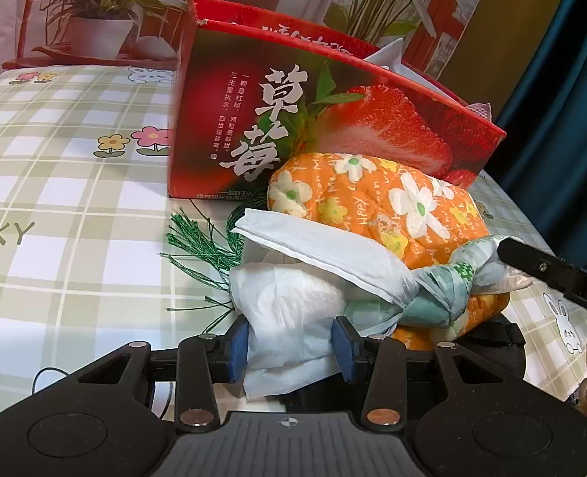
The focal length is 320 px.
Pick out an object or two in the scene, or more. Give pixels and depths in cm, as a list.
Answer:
- strawberry box (278, 102): 18.7 cm
- checked tablecloth (62, 183): 19.2 cm

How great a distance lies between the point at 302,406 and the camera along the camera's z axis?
136mm

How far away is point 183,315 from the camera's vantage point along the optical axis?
0.531ft

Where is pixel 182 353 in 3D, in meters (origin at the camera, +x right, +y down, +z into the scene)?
(-0.033, 0.034, 0.086)

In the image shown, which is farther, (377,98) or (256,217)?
(377,98)

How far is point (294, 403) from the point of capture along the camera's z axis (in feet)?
0.46

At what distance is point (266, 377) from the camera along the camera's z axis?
13.6 cm

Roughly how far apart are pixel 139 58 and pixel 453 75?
2.268 feet

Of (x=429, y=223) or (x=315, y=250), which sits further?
(x=429, y=223)

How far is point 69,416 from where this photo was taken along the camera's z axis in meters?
0.05

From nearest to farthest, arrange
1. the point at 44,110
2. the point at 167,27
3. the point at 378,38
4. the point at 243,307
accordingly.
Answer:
the point at 243,307 → the point at 44,110 → the point at 167,27 → the point at 378,38

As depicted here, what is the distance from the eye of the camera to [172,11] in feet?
1.45

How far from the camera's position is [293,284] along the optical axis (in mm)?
146

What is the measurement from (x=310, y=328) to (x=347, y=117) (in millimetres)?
147

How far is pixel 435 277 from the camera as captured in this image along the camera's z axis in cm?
15.5

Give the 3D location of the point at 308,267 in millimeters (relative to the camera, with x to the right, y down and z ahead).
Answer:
(7, 14, 153)

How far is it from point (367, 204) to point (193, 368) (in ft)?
0.51

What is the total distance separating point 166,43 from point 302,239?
0.56 m
